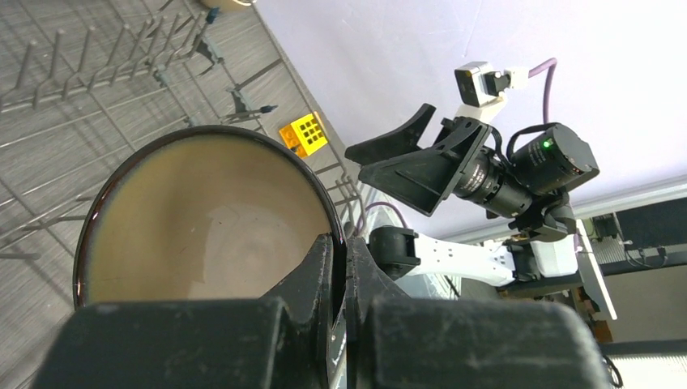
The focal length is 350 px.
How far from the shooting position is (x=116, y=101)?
0.398 m

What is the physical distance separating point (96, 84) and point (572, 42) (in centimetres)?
72.1

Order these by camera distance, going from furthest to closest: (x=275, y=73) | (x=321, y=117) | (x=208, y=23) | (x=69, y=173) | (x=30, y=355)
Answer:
(x=321, y=117) > (x=275, y=73) > (x=208, y=23) > (x=69, y=173) > (x=30, y=355)

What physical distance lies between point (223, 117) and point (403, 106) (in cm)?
40.0

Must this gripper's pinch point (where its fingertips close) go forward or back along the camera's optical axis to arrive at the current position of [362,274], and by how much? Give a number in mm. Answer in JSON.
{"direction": "back", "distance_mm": 56}

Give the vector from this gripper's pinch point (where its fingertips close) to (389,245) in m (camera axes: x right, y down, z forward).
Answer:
(0.077, 0.062, 0.418)

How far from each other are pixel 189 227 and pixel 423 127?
0.316 m

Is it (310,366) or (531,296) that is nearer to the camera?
(310,366)

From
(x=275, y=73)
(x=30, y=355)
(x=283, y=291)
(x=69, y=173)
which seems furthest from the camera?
(x=275, y=73)

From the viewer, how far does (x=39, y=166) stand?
1.048 feet

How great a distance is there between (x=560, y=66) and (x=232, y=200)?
0.676 meters

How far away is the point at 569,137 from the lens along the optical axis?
355mm

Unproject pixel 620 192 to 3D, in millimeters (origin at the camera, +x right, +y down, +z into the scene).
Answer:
(585, -9, 730)

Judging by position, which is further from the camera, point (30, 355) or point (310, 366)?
point (30, 355)

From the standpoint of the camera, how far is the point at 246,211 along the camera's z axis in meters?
0.193

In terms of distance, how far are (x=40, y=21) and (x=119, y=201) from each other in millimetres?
325

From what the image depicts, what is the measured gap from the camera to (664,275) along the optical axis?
2414 mm

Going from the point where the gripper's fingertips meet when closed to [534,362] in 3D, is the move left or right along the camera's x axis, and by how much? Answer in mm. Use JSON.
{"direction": "right", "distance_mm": 19}

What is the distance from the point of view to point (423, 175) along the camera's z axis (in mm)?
337

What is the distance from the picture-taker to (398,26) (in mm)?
663

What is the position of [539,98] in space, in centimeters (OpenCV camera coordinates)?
(37.6, -18.9, 66.8)

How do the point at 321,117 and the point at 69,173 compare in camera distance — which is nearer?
the point at 69,173

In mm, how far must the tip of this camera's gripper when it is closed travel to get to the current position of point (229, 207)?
76

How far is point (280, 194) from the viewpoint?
0.598 ft

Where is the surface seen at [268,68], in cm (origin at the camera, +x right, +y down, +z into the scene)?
(-13.2, -22.7, 61.8)

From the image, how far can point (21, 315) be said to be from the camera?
281 millimetres

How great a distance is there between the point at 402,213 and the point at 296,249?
776mm
